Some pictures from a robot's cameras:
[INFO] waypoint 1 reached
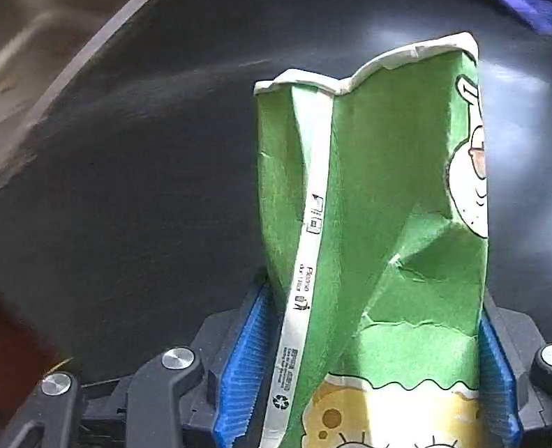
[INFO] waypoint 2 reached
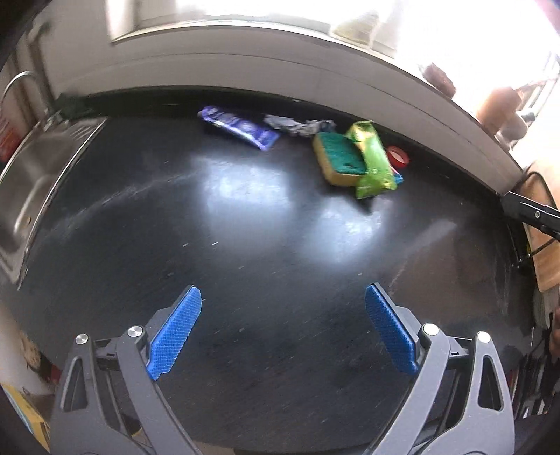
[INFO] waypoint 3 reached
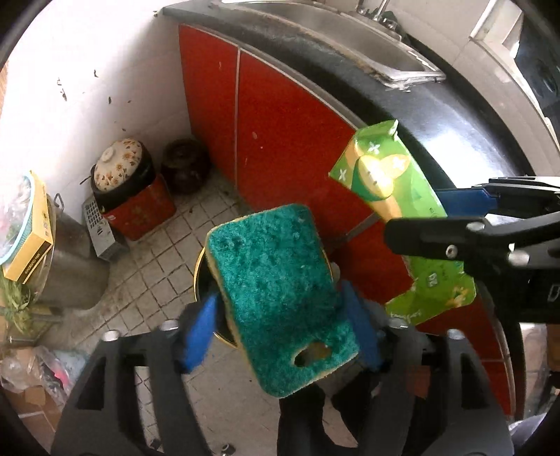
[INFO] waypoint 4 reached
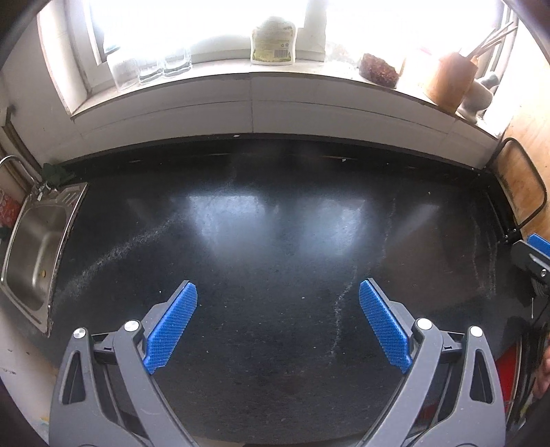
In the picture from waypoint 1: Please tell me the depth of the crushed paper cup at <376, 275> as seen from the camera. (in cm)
Around 8.8 cm.
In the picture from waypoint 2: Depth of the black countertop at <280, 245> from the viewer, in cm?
Around 25.2 cm.
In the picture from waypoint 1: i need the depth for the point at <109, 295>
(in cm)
Around 26.3 cm.
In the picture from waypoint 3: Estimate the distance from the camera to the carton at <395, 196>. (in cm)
Around 10.2 cm.
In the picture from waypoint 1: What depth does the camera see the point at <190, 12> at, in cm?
Around 36.3 cm.
